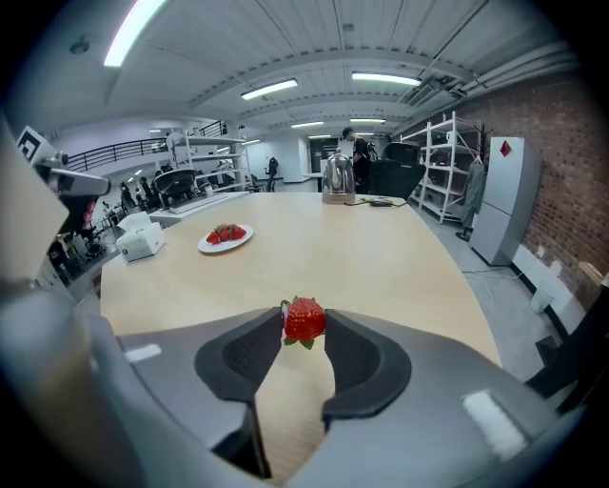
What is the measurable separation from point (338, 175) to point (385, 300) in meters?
0.50

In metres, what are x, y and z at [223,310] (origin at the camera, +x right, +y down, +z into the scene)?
(-0.116, 0.100, 0.174)

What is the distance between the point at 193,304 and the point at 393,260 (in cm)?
35.3

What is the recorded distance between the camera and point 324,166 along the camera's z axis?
2461mm

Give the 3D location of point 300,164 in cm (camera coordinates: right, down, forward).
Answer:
(-21.4, -289.2, 522.5)

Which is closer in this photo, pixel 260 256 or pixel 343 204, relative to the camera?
pixel 260 256

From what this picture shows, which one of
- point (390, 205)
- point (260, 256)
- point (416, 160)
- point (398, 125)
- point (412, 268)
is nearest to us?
point (412, 268)

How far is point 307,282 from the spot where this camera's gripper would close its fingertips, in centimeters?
11.4

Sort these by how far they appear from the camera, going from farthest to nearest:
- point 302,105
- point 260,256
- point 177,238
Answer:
point 302,105
point 177,238
point 260,256

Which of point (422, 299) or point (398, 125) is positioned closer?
point (422, 299)

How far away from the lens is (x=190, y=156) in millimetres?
2119

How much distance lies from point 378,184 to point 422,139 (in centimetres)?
389.1

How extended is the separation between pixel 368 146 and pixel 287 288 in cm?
260.7

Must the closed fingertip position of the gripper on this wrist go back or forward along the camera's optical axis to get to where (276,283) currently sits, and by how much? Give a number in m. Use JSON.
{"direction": "forward", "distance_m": 0.114}

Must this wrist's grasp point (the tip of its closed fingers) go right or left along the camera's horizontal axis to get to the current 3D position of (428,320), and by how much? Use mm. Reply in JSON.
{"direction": "right", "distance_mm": 162}

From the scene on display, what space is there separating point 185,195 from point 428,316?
1438mm

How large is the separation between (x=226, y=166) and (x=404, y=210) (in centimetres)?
410.5

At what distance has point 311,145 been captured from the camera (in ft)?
16.61

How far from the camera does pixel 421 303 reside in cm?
15.8

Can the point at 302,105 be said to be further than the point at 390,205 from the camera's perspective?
Yes

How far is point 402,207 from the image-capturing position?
535 mm

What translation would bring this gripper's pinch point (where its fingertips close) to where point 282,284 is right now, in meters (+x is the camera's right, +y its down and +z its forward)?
(-0.030, 0.019, 0.113)

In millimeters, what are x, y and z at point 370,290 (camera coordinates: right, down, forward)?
(96, 76, 195)

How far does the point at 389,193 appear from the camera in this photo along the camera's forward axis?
1106 mm

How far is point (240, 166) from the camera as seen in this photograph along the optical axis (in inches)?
153.17

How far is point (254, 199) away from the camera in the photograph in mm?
811

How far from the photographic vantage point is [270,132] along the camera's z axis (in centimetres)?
497.9
